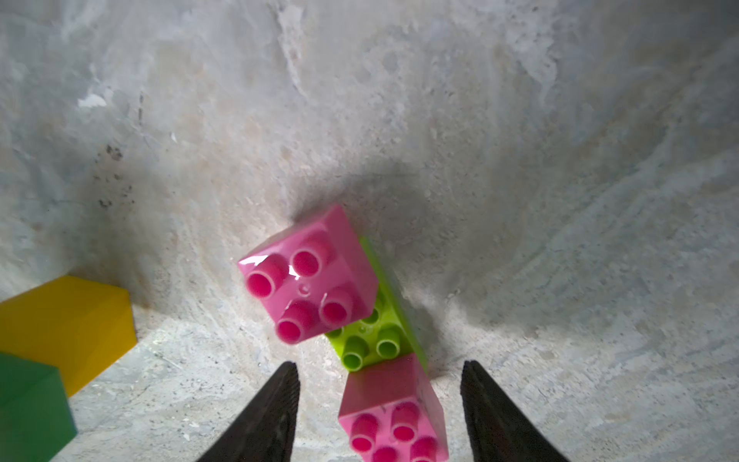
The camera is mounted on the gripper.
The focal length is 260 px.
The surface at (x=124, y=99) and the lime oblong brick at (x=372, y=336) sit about 12.4 cm from each other.
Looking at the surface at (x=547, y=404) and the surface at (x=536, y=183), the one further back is the surface at (x=547, y=404).
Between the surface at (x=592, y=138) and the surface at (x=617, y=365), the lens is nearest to the surface at (x=592, y=138).
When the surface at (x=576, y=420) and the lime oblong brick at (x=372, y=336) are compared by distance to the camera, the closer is the lime oblong brick at (x=372, y=336).
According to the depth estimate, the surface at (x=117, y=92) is 9.5 cm from the camera.
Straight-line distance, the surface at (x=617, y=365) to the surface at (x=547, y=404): 3.4 cm.
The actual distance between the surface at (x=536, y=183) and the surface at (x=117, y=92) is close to 15.5 cm.
